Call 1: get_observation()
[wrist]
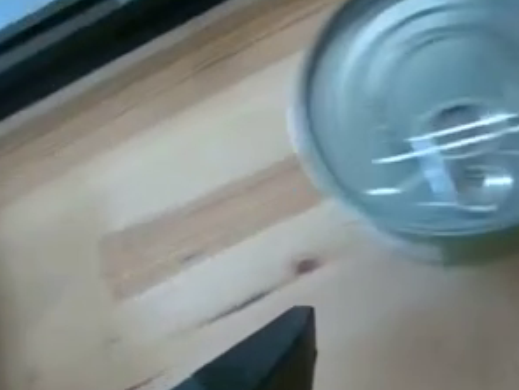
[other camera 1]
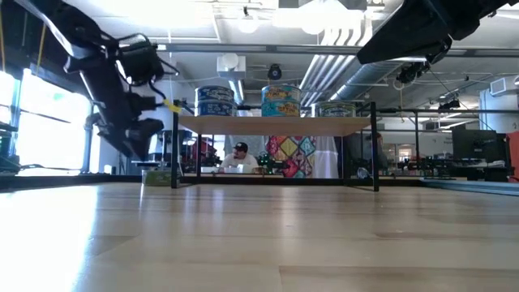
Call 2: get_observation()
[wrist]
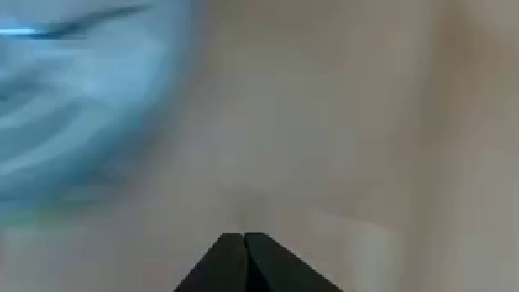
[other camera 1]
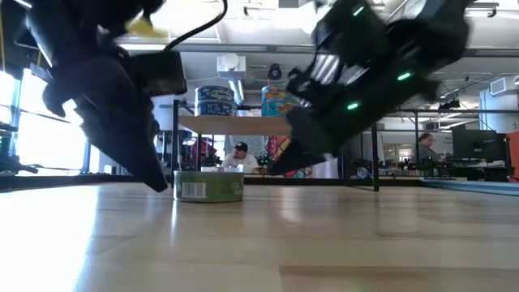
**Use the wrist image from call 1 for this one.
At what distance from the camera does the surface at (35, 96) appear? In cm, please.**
24.9

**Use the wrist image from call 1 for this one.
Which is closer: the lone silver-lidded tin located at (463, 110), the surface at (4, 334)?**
lone silver-lidded tin located at (463, 110)

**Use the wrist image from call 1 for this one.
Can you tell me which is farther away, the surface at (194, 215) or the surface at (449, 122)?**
surface at (194, 215)

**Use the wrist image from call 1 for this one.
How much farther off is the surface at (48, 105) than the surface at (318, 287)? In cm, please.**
7.0

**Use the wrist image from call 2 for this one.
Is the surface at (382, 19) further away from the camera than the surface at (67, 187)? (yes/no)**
Yes.

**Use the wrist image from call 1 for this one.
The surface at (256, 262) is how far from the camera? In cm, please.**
18.9

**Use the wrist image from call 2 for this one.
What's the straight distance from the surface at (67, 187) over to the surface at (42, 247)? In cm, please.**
1.5

